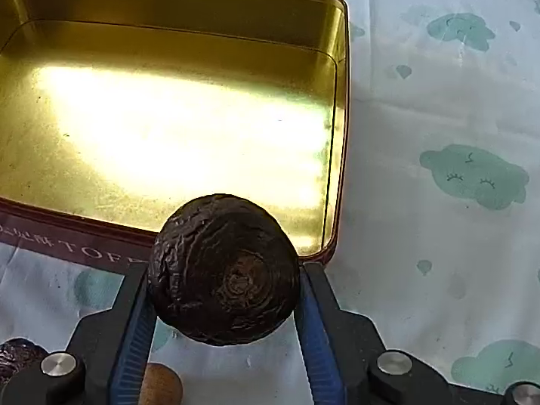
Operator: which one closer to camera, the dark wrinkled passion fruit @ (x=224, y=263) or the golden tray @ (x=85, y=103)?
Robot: It's the dark wrinkled passion fruit.
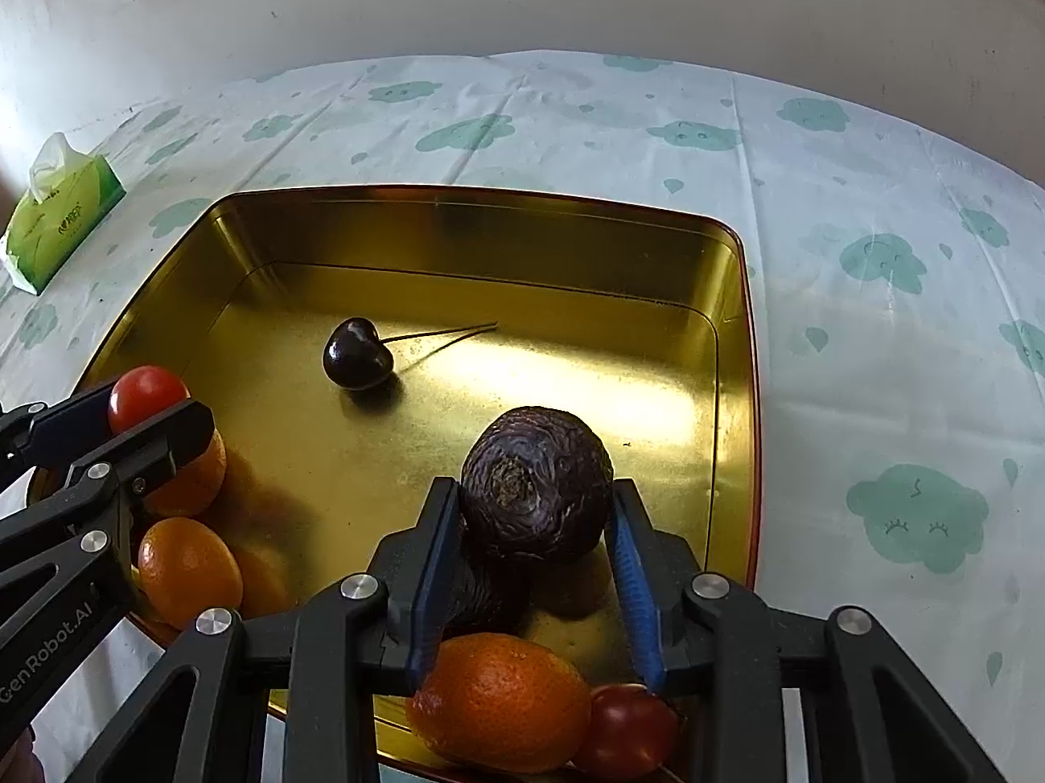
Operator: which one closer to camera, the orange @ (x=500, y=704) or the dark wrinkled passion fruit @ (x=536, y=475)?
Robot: It's the orange.
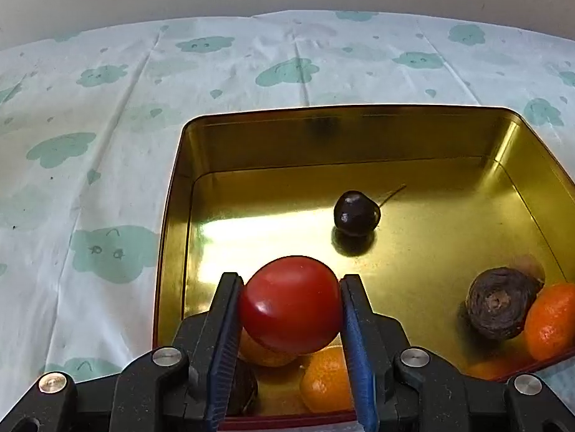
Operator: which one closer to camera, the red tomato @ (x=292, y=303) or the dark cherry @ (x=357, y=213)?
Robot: It's the red tomato.
